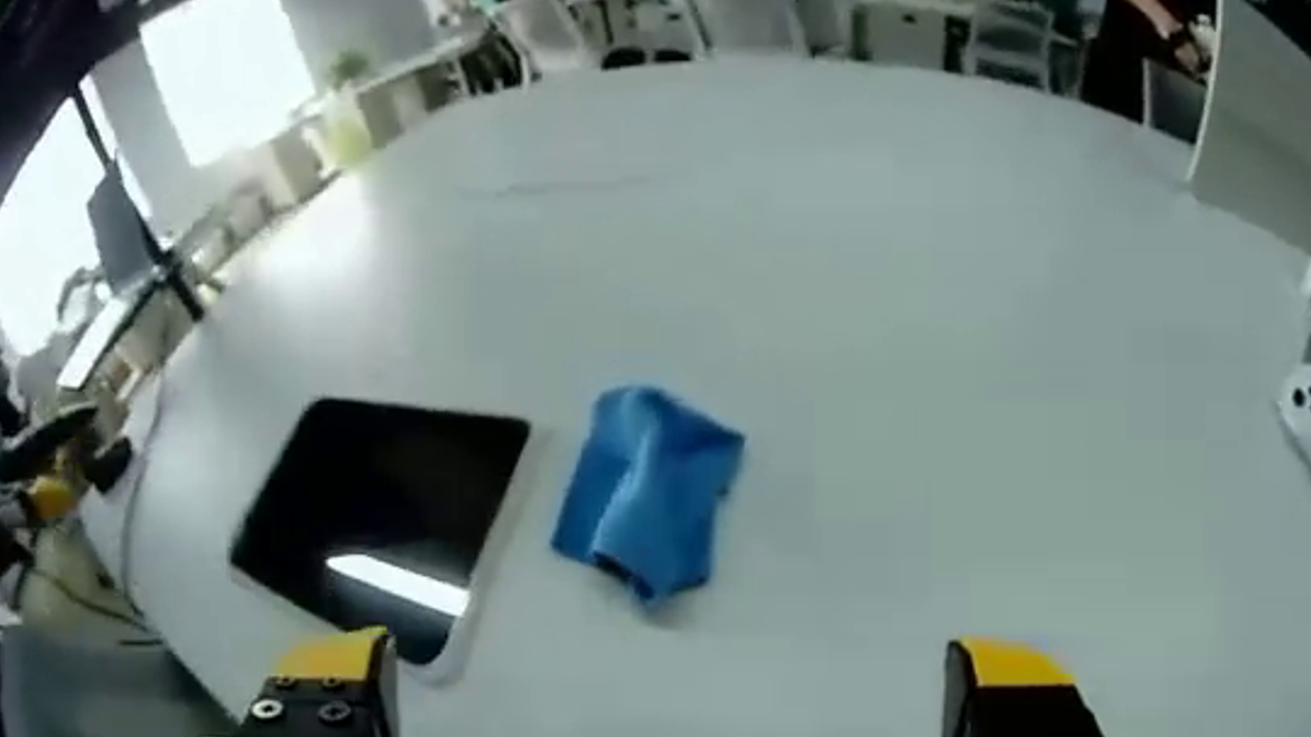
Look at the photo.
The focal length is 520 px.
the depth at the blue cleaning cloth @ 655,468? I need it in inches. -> About 9.9 in from the camera.
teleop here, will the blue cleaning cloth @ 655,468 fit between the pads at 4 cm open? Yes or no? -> No
